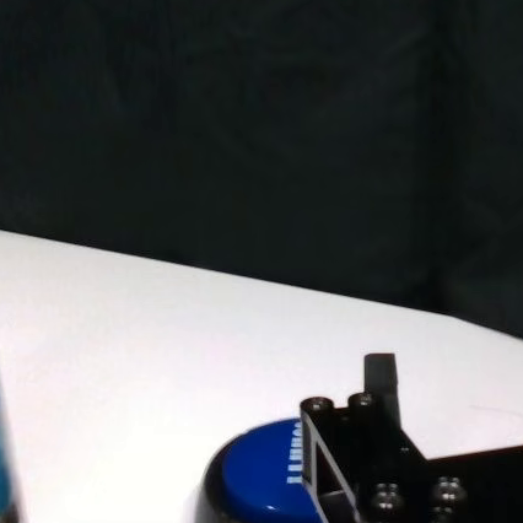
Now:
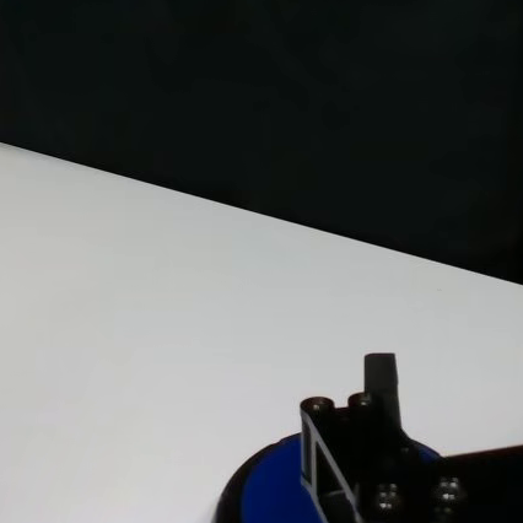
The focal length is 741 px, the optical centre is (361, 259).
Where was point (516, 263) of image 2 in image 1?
[429, 296]
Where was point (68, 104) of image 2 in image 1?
[29, 184]
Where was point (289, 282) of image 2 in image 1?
[240, 324]
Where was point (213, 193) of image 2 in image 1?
[165, 254]
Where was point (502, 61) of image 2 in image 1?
[404, 134]
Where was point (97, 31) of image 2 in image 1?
[57, 119]
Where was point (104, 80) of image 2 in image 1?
[64, 161]
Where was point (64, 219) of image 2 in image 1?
[34, 284]
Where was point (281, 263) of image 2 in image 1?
[232, 308]
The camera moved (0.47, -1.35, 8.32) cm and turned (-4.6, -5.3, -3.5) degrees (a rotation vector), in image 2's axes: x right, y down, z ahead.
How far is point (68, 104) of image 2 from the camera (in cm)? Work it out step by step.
In image 1: (29, 184)
Lens distortion: small
Corrected for the turn = (29, 184) rotated by (4.6, 5.3, 3.5) degrees = (112, 109)
Parallax in x = 112 − 68 = 44 px
Pixels from centre = 112 − 361 = -249 px
Depth = (focal length × move right − pixels from centre × move ahead) ÷ parallax = (741 × 0.47 − (-249) × 8.32) ÷ 44 = (348.27 − (-2071.68)) ÷ 44 = 2419.95 ÷ 44 = 55.0 cm
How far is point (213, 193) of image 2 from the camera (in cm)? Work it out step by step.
In image 1: (165, 254)
Lens distortion: small
Corrected for the turn = (165, 254) rotated by (4.6, 5.3, 3.5) degrees = (239, 185)
Parallax in x = 239 − 213 = 26 px
Pixels from centre = 239 − 361 = -122 px
Depth = (focal length × move right − pixels from centre × move ahead) ÷ parallax = (741 × 0.47 − (-122) × 8.32) ÷ 26 = (348.27 − (-1015.04)) ÷ 26 = 1363.31 ÷ 26 = 52.4 cm
